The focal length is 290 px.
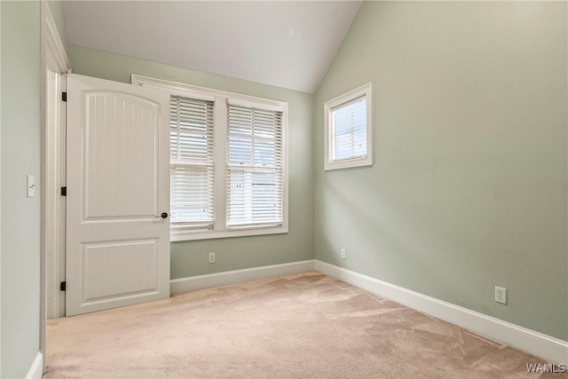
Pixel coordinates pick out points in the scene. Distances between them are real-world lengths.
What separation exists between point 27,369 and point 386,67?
369cm

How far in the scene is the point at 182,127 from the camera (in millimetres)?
3332

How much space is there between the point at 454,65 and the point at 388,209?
1442mm

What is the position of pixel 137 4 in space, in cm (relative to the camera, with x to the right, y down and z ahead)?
(-138, -174, 274)

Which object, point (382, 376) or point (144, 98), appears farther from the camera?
point (144, 98)

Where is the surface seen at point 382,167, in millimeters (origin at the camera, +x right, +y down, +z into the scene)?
(1061, -240, 3146)

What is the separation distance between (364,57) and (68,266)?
3.69m

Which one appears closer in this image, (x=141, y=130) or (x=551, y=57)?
(x=551, y=57)

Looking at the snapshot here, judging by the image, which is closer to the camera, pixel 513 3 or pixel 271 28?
pixel 513 3

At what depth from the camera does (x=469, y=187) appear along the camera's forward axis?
2381 mm

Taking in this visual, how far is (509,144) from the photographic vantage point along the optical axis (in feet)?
6.98

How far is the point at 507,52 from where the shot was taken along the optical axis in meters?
2.14

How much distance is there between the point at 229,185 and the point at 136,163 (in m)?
1.10

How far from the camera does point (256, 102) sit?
12.4ft

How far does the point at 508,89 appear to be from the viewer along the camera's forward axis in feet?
7.02

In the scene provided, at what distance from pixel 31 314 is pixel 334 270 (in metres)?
3.02

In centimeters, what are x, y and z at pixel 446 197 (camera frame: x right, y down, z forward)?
(142, 7, 254)

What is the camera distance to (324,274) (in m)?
3.93

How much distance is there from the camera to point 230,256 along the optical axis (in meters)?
3.59

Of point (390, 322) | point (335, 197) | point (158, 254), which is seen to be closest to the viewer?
point (390, 322)

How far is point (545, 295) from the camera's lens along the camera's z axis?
196cm

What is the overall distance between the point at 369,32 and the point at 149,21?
2.34 metres

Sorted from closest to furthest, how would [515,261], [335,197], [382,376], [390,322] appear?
[382,376]
[515,261]
[390,322]
[335,197]
